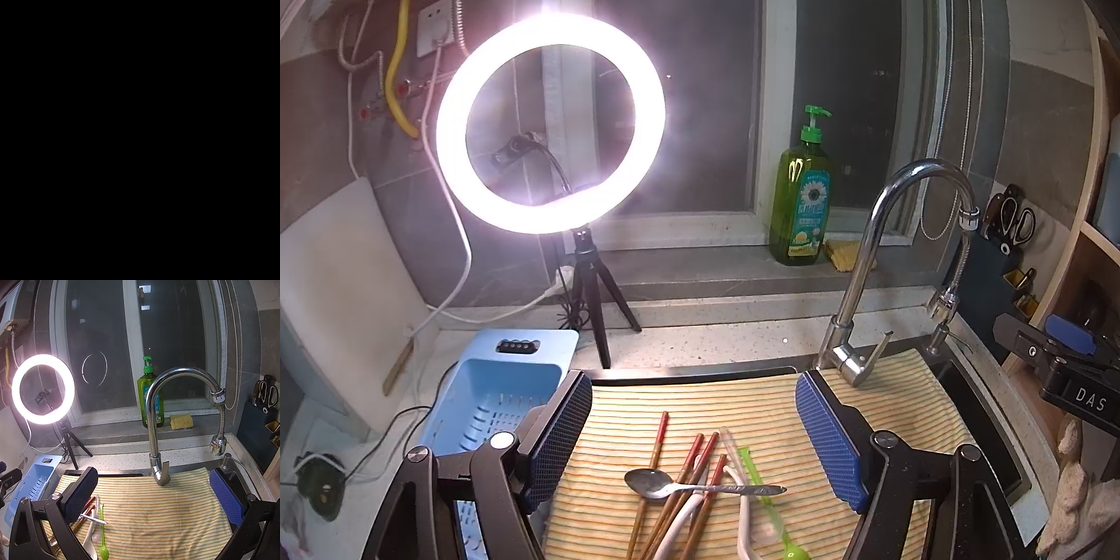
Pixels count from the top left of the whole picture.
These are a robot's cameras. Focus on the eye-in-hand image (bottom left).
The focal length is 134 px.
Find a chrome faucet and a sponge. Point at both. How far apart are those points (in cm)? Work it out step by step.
Chrome faucet: at (155, 431), depth ~ 34.0 cm
Sponge: at (181, 421), depth ~ 53.4 cm
Gap across the image ~ 11.7 cm
Depth gap = 53.4 - 34.0 = 19.4 cm
Total distance = sqrt(gap across the image**2 + depth gap**2) = sqrt(11.7**2 + 19.4**2) = 22.7 cm
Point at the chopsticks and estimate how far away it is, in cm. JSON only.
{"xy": [88, 511], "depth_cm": 29.5}
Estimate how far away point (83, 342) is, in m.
0.434
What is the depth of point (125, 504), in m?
0.322
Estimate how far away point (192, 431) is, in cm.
53.0
